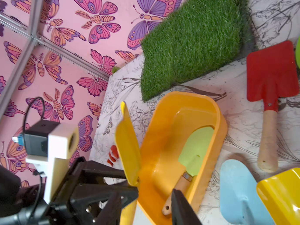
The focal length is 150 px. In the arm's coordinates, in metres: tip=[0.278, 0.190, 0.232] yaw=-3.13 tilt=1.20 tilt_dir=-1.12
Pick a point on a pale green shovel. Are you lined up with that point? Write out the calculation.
Pale green shovel: pixel (196, 150)
Spot straight below the gripper: (253, 207)
Offset right in the picture ~ -0.071 m
Offset up in the picture ~ 0.097 m
Picture right, in the arm's axes = (cos(yaw), sin(yaw)) = (cos(-3.13), sin(-3.13)) = (-1.000, -0.012)
Picture up, in the arm's axes = (-sin(yaw), cos(yaw)) = (0.012, -1.000)
Move = offset right * picture right + offset up * picture up = -0.071 * (-1.000, -0.012) + 0.097 * (0.012, -1.000) = (0.072, -0.096) m
New position = tip + move = (0.278, 0.190) + (0.072, -0.096) = (0.350, 0.094) m
Length of the move = sqrt(0.072**2 + (-0.096)**2) = 0.120 m
Lined up (within 0.02 m)? 0.120 >= 0.02, so no
